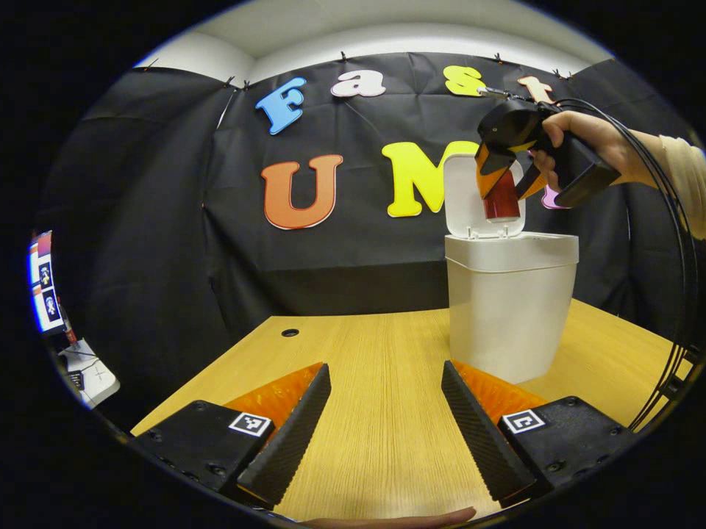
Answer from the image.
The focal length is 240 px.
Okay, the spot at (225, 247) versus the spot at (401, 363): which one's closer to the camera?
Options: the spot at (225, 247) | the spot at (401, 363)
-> the spot at (401, 363)
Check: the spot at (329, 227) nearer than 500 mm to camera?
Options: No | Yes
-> No
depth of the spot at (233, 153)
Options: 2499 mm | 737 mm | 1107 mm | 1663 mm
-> 737 mm
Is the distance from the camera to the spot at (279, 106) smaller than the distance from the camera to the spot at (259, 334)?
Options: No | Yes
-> No
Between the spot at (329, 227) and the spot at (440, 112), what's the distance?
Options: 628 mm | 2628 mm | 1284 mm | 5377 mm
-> 628 mm
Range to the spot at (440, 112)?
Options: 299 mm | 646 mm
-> 646 mm
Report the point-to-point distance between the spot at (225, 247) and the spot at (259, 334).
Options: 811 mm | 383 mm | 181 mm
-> 383 mm
